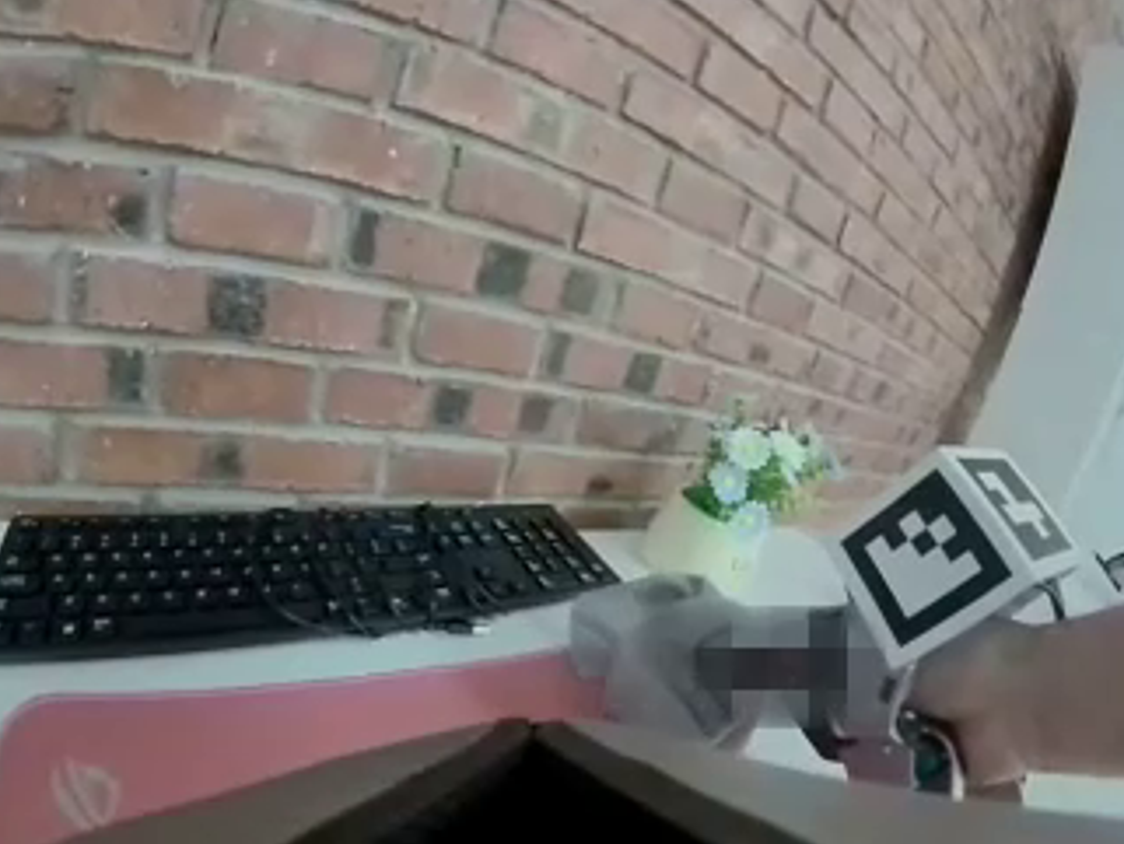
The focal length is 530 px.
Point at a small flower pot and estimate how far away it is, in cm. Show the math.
Pixel: (688, 537)
Edge pixels: (649, 525), (751, 572)
Size in pixels = √((751 − 649)² + (572 − 525)²) = 112 px
Real size ≈ 11.0 cm
Depth = focal length × real size / size in pixels = 530 × 11.0 / 112 = 52.1 cm
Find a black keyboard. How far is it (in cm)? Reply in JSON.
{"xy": [173, 583], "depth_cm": 27.7}
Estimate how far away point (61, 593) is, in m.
0.236
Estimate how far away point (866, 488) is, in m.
0.931
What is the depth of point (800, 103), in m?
0.454
